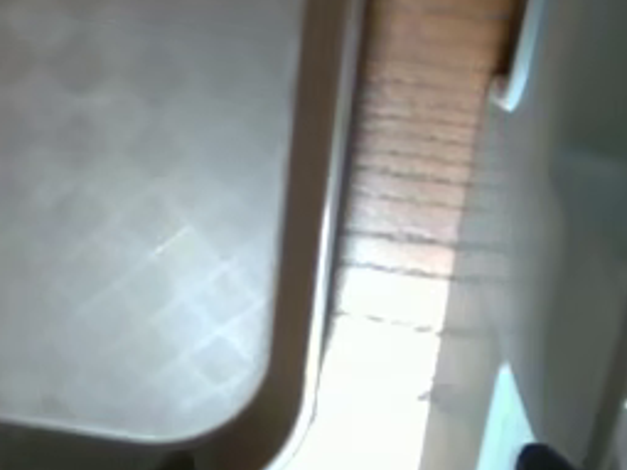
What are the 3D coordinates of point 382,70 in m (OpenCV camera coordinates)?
(0.015, -0.036, 0.174)

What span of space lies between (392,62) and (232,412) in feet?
0.326

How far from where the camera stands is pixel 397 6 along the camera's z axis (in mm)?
169

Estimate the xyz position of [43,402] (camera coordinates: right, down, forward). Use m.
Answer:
(-0.072, 0.045, 0.216)

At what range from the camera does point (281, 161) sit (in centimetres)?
18.3

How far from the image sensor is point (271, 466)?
0.205m

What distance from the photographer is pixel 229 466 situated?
20.9cm

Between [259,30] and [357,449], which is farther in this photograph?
[357,449]

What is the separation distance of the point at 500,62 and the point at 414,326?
6.7 cm

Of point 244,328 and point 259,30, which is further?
point 244,328

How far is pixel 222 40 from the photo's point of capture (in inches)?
6.88

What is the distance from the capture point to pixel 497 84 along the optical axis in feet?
0.551

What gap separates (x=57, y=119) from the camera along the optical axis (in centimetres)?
18.6

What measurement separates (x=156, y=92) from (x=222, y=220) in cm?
3.3

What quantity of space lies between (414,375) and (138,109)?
0.093 m

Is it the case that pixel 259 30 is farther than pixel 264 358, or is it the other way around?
pixel 264 358

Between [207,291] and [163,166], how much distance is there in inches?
1.30

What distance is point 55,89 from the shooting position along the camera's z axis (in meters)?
0.184

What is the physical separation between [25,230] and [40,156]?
0.065 ft

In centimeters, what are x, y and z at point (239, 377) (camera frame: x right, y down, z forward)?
(-1.9, 3.7, 20.6)

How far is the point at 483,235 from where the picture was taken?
17.0 cm
